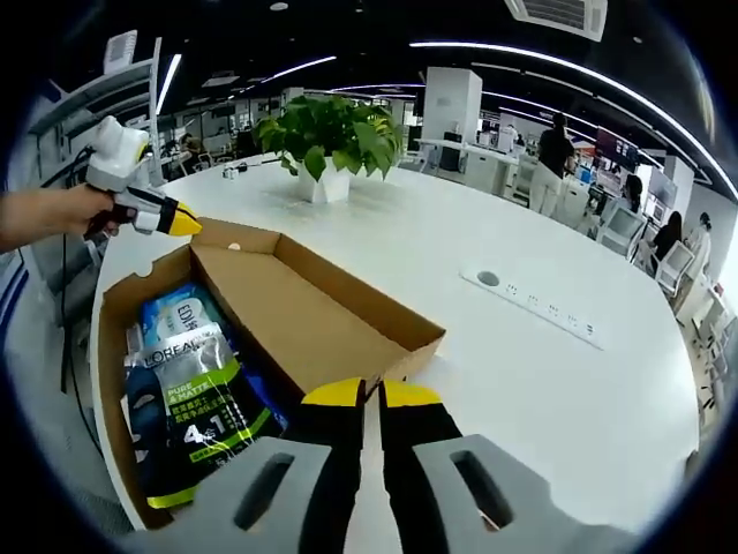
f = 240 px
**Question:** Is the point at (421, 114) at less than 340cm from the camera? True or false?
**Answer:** false

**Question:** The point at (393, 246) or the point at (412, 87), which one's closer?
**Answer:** the point at (393, 246)

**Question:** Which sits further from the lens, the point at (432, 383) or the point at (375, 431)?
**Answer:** the point at (432, 383)

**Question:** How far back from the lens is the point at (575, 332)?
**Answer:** 27cm

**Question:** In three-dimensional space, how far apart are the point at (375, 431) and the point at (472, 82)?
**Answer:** 597cm

